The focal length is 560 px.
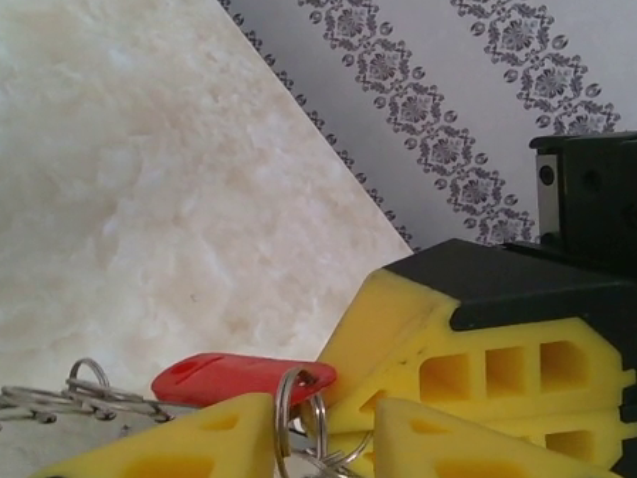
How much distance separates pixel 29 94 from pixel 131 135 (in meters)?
0.070

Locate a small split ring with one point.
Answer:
[297, 429]

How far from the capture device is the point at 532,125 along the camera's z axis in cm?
59.0

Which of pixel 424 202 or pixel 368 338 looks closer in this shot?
pixel 368 338

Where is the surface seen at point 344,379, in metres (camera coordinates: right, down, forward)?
(0.005, 0.029, 0.115)

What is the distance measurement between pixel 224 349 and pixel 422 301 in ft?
0.890

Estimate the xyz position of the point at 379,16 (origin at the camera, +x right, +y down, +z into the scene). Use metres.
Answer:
(0.066, -0.241, 0.595)

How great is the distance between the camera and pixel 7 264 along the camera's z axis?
0.945 ft

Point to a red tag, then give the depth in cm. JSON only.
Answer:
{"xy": [240, 376], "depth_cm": 11.7}

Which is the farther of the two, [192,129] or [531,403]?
[192,129]

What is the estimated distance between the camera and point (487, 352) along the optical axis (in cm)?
11.5

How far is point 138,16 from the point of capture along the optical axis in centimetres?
46.1

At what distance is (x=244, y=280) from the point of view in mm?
410

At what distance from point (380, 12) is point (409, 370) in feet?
1.824

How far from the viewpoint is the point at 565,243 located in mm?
152

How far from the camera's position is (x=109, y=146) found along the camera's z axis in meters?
0.374

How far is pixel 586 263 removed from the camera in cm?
13.9

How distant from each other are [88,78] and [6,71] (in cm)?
5.8

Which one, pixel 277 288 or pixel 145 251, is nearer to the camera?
pixel 145 251
